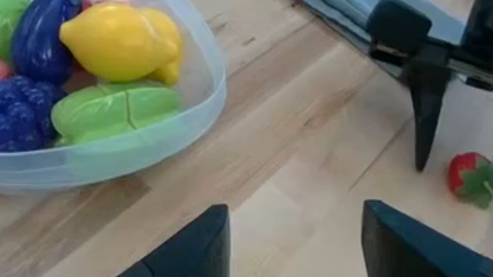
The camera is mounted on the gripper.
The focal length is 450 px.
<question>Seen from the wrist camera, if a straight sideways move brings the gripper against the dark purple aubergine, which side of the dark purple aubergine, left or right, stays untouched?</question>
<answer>Left</answer>
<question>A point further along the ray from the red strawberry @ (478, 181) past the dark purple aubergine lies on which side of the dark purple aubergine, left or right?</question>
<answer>Left</answer>
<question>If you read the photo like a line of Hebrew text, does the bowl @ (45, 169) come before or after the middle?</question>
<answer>After</answer>
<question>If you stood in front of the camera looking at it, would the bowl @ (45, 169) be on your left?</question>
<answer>No</answer>
